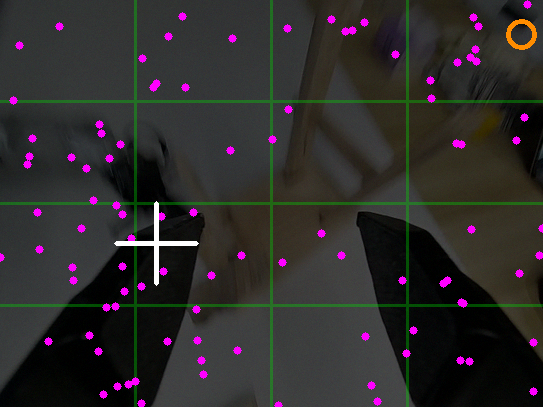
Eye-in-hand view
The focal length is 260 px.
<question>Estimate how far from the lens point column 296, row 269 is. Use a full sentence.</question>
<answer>Point column 296, row 269 lies at roughly 370 millimeters from the camera.</answer>
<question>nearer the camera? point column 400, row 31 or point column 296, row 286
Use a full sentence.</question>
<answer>Comparing point column 400, row 31 and point column 296, row 286, the smaller distance from the camera belongs to point column 296, row 286.</answer>
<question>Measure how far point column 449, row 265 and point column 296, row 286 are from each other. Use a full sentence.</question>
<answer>The distance separating point column 449, row 265 and point column 296, row 286 is roughly 311 millimeters.</answer>
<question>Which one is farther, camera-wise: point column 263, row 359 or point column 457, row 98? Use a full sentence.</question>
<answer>Between point column 263, row 359 and point column 457, row 98, the object deeper in the scene is point column 457, row 98.</answer>
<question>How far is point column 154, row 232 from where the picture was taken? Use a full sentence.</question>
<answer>Along the camera's viewing axis, point column 154, row 232 is 72 millimeters out.</answer>
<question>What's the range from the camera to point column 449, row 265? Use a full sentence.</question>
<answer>Along the camera's viewing axis, point column 449, row 265 is 61 millimeters out.</answer>
